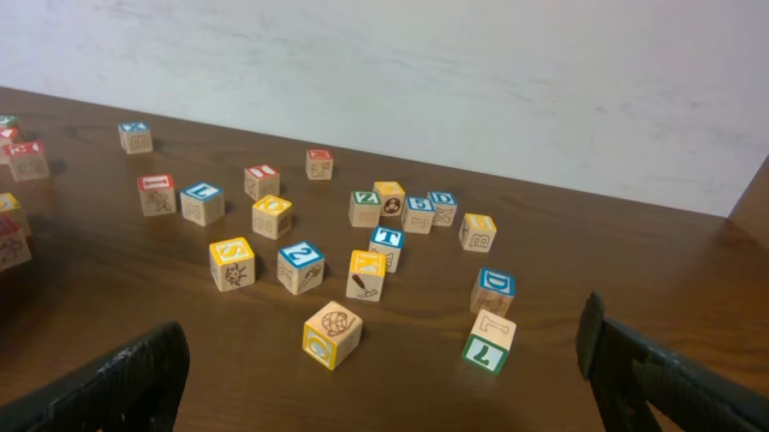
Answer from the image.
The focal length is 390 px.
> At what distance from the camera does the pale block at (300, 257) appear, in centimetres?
The pale block at (300, 257) appears at a camera distance of 32.9 cm.
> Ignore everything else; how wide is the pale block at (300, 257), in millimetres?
The breadth of the pale block at (300, 257) is about 39 mm.
